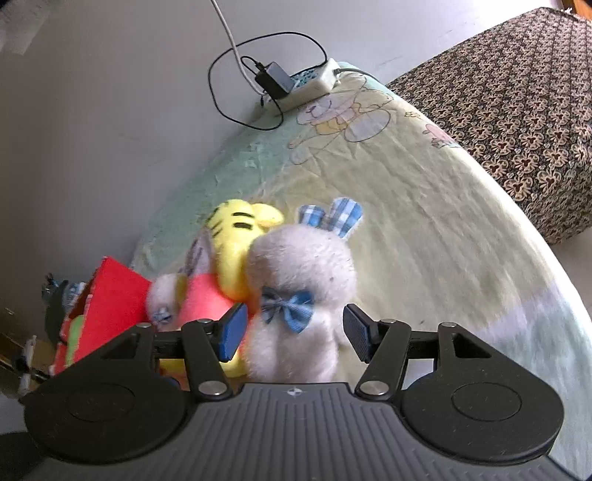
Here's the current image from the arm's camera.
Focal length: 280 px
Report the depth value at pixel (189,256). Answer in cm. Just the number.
24.0
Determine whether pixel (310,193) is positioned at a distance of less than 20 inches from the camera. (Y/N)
Y.
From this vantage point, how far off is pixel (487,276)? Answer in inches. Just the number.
5.6
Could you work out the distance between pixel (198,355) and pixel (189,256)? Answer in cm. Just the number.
18.6
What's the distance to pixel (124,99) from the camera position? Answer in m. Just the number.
0.500
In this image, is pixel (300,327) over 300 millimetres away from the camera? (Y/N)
N.
